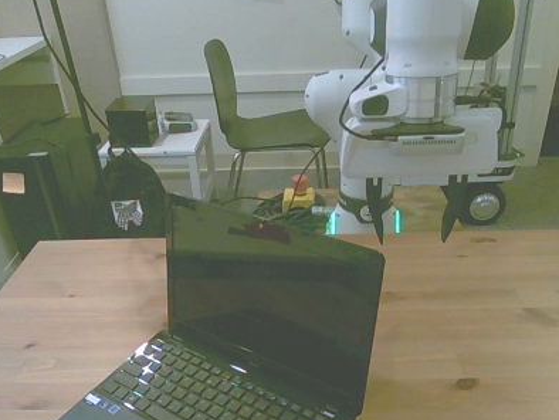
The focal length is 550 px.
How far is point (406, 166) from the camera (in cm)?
70.1
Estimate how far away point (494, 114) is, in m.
0.681
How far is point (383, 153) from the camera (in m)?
0.695
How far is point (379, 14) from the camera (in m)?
0.665
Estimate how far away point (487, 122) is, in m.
0.672
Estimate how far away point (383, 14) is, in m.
0.660
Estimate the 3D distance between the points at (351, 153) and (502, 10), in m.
0.249
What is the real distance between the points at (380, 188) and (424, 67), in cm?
15.9
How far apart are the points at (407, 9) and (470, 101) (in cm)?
13.9
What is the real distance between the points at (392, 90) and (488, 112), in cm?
12.8
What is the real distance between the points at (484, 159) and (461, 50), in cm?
14.4
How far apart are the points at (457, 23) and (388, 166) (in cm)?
17.8
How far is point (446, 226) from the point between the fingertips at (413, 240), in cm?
4.8
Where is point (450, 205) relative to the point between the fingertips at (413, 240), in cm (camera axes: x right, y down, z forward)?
4.0, -4.4, -3.7
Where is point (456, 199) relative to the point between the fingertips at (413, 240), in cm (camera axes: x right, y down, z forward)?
4.6, -5.1, -4.1
